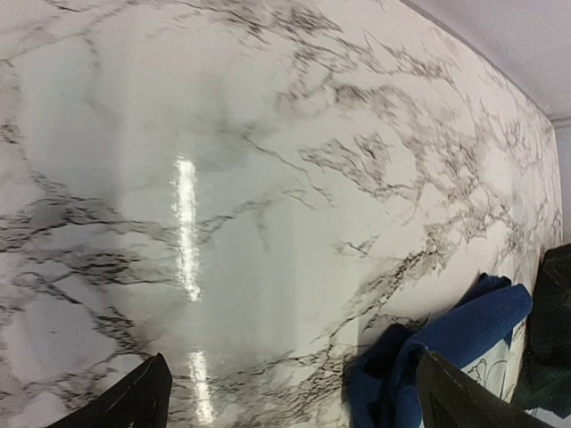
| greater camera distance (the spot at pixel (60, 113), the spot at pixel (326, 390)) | the spot at pixel (326, 390) |
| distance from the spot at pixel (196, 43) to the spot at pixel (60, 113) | 76 millimetres |
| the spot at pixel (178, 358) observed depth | 127 millimetres |
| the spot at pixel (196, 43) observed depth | 131 millimetres |
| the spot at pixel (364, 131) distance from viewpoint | 183 millimetres |
